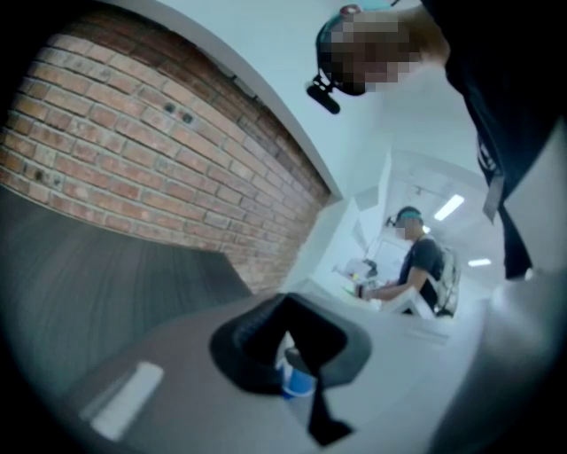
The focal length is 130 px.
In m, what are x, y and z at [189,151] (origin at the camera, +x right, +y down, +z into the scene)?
(-0.320, -0.255, 0.360)

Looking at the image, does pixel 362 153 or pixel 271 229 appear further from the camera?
pixel 362 153

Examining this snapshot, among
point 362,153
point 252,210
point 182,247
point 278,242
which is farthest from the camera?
point 362,153

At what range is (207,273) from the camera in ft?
1.340

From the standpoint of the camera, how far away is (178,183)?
0.378 m

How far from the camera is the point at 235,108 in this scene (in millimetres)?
391

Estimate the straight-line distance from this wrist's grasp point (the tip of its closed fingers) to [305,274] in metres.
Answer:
1.016

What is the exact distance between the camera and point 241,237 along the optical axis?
25.60 inches

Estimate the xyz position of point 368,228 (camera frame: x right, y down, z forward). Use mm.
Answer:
(1595, 31, 2292)

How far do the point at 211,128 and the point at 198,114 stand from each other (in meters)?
0.066

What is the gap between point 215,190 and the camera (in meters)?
0.481

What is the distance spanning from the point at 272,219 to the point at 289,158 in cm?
34.7

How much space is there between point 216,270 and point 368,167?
1245 mm

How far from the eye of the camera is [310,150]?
0.619 meters

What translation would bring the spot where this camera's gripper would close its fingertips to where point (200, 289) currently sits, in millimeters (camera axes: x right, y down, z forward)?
(-245, 126, 215)

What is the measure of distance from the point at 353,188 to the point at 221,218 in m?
0.973

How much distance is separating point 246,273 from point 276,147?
2.344 ft

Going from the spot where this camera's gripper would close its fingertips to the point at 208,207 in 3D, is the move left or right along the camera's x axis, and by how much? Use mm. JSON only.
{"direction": "left", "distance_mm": 305}

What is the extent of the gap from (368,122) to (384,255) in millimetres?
2795

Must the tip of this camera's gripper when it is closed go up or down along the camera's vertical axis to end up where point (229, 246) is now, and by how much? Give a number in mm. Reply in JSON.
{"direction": "down", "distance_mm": 45}

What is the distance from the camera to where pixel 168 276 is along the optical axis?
292mm

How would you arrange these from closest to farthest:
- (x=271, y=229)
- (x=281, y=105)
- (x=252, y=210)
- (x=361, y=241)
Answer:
(x=281, y=105) < (x=252, y=210) < (x=271, y=229) < (x=361, y=241)

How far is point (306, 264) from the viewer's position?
106.9 centimetres

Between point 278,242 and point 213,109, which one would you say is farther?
point 278,242

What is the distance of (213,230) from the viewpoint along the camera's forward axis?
534 millimetres

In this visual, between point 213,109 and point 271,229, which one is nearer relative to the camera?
point 213,109

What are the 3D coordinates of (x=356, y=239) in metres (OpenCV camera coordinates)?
(1.462, 0.265, 2.492)
